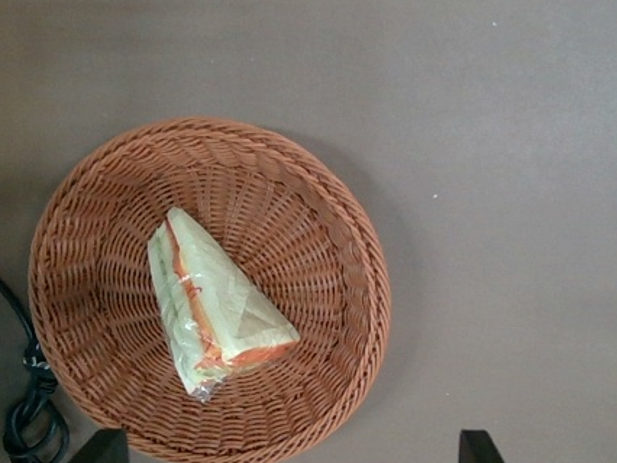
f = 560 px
Measure the basket seen at (323, 382) to the spot at (571, 345), straight line.
=> 22.0 cm
Could you estimate how far the spot at (274, 298) is from the camera?
=> 47.4 cm
Length of the straight line joining the spot at (63, 248) and the spot at (167, 39)?
=> 19.0 cm
Find the depth of the basket seen at (323, 382).
=> 47.8 cm
depth of the spot at (74, 304)
=> 48.7 cm
